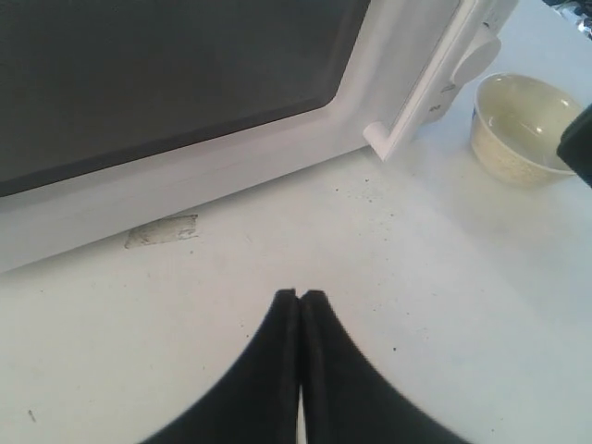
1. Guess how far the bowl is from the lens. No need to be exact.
About 49 cm
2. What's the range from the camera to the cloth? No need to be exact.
I'd need a view that shows the cloth, and this one doesn't.
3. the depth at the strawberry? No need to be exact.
I can't answer that: there isn't a strawberry in the photo.
